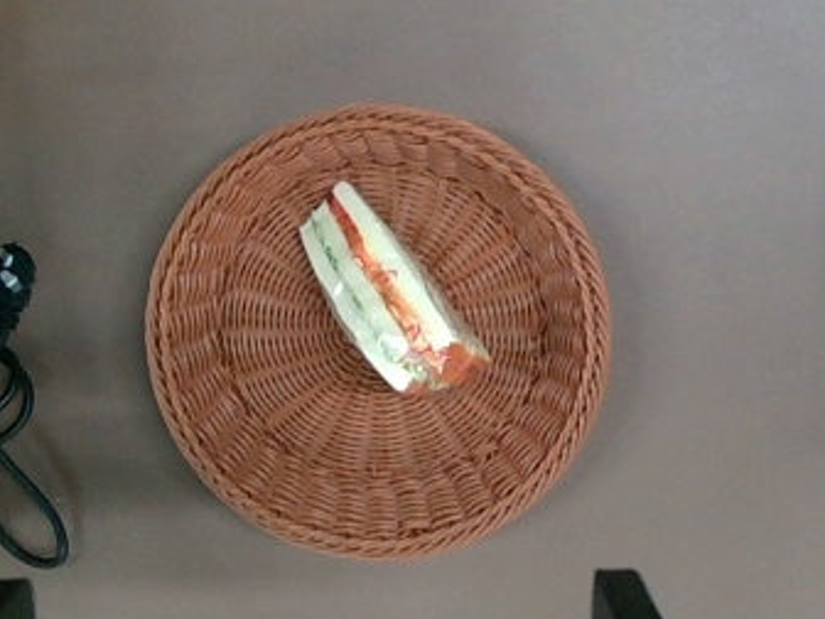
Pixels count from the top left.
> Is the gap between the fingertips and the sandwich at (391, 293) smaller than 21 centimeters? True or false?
false
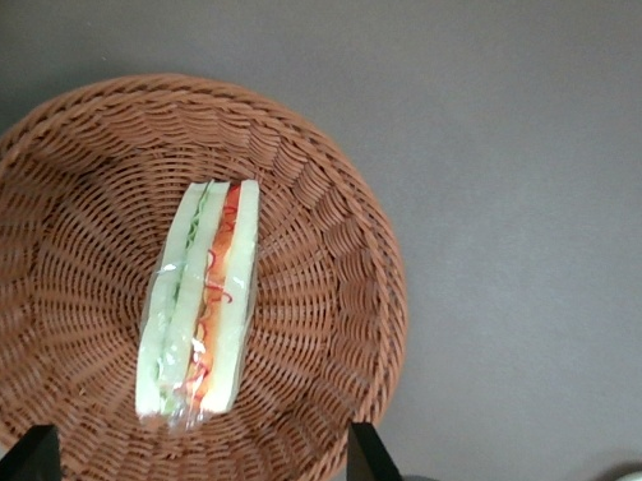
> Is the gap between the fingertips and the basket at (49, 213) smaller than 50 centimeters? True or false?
true
